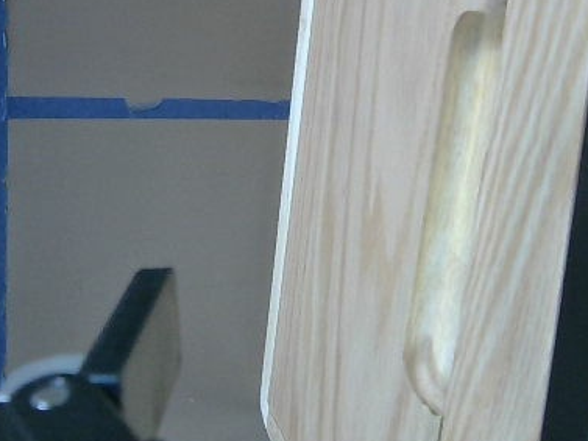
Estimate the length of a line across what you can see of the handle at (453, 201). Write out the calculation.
True size ≈ 12.3 cm
Edge pixels: (424, 400), (482, 13)
Apparent size = √((482 - 424)² + (400 - 13)²) = 391 px
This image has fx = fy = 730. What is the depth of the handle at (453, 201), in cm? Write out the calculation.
Distance from the camera = focal length · true size / apparent size = 730 · 12.3 / 391 = 23.0 cm
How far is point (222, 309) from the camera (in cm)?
36.8
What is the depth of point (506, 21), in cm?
20.0
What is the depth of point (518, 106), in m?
0.193
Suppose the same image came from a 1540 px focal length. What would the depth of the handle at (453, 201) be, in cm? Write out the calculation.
Distance from the camera = focal length · true size / apparent size = 1540 · 12.3 / 391 = 48.4 cm
